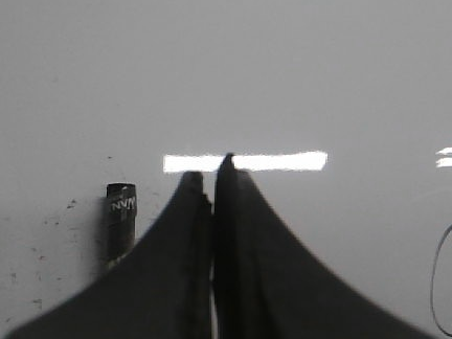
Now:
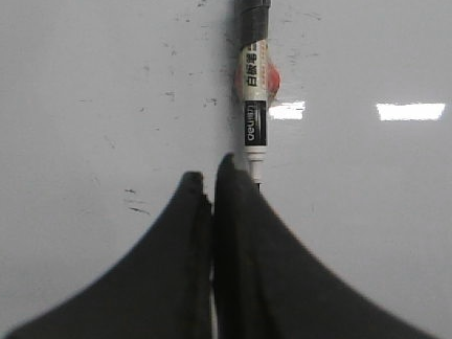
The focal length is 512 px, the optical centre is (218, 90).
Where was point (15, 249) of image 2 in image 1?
out of view
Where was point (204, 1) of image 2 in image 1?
[73, 203]
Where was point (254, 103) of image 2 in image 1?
hidden
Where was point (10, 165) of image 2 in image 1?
out of view
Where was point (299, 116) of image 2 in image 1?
hidden
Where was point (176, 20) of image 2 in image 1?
[45, 223]
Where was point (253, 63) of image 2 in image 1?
hidden
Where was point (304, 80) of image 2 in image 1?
hidden
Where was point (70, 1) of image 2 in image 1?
out of view
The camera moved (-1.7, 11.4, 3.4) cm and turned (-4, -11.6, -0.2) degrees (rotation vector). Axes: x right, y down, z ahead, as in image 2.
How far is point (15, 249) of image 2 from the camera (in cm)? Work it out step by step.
Match in image 1: out of view, so can't triangulate
Depth ~ 33.8 cm
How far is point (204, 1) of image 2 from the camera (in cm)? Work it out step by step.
Match in image 1: (73, 203)
Lens distortion: small
With the camera's turn undone = (73, 203) rotated by (4, 11.6, 0.2) degrees = (181, 162)
Disparity in y = 162 - 1 = 161 px
Pixels from centre = 162 - 90 = 72 px
Depth = (focal length * move down - pixels from centre * move ahead) / disparity = (512 * 11.4 - 72 * 3.4) / 161 = (5836.8 - 244.8) / 161 = 5592 / 161 = 34.7 cm
